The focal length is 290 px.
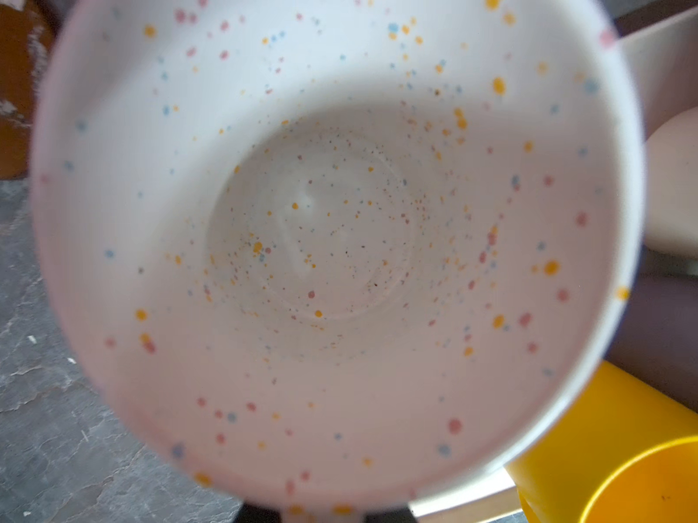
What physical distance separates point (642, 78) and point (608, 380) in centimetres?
16.5

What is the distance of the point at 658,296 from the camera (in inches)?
7.28

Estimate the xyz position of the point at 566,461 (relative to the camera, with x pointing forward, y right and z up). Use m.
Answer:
(0.134, 0.091, -0.079)

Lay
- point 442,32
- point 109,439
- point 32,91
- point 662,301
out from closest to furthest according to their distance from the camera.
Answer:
1. point 442,32
2. point 32,91
3. point 662,301
4. point 109,439

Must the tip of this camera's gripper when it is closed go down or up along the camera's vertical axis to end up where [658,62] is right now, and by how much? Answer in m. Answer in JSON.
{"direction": "up", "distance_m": 0.158}

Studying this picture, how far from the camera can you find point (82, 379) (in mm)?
196

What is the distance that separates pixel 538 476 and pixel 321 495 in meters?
0.137

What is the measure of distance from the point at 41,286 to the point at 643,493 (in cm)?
36.9

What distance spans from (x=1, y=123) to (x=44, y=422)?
0.640 ft

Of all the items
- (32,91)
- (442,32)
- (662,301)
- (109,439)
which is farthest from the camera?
(109,439)

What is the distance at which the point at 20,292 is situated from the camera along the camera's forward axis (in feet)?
0.590

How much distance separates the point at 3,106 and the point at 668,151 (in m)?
0.368

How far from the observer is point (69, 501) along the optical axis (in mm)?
215

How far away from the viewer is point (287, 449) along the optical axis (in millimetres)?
59

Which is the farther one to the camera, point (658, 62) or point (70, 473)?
point (70, 473)

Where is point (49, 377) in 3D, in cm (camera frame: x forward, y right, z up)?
(19.3, -21.6, -7.9)

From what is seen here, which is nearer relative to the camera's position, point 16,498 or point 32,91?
point 32,91

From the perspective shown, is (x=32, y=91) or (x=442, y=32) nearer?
(x=442, y=32)

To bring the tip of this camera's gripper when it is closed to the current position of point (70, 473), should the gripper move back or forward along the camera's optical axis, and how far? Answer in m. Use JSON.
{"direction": "forward", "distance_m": 0.115}

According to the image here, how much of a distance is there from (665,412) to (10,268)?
35.9 cm

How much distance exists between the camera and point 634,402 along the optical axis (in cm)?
13.8

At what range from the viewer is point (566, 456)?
135 millimetres

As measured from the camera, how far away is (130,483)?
0.217 m

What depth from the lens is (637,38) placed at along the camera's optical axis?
17.6cm

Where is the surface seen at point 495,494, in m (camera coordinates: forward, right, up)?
(0.242, 0.113, -0.170)

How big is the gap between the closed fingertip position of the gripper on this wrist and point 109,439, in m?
0.220

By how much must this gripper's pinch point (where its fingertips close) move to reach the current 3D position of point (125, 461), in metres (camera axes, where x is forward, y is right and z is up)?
(0.117, -0.163, -0.095)
